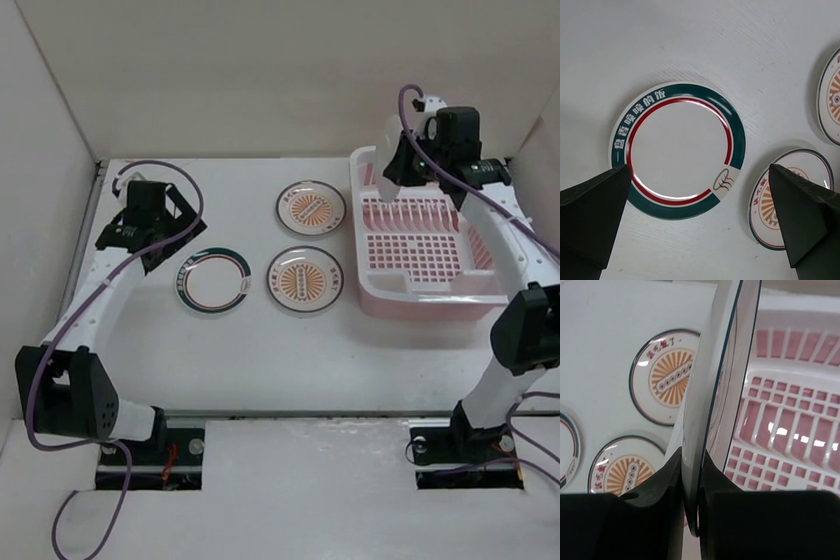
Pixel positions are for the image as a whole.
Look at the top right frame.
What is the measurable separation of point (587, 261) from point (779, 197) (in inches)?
3.90

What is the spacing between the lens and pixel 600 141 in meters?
0.27

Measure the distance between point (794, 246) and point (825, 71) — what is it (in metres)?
0.33

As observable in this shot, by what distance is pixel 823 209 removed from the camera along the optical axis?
0.08 meters

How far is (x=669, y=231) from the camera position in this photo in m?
0.33

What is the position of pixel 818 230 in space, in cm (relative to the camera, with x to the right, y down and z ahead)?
(4.3, 3.3, 8.2)

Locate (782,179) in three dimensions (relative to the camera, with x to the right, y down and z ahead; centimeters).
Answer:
(4.4, 2.1, 12.3)

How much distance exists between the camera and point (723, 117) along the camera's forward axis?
315 mm

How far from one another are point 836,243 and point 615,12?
0.930ft

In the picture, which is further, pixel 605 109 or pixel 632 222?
pixel 632 222

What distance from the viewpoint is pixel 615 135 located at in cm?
26.1

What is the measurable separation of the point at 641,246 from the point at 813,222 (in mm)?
282

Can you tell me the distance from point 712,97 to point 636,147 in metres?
0.11

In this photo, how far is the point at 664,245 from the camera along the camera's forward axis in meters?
0.33

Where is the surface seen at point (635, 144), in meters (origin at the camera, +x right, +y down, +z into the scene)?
(-0.078, 0.006, 0.284)

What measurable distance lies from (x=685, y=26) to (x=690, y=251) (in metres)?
0.31

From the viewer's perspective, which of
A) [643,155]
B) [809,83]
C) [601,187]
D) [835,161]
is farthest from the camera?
[835,161]

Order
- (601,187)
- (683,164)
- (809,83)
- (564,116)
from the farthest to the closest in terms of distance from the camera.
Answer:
1. (809,83)
2. (683,164)
3. (564,116)
4. (601,187)

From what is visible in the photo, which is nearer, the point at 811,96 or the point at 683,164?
the point at 683,164

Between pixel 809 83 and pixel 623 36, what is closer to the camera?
pixel 623 36

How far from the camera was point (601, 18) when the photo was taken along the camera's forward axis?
0.821 feet

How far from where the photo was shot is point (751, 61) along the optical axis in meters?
0.32

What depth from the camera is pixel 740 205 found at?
1.179ft
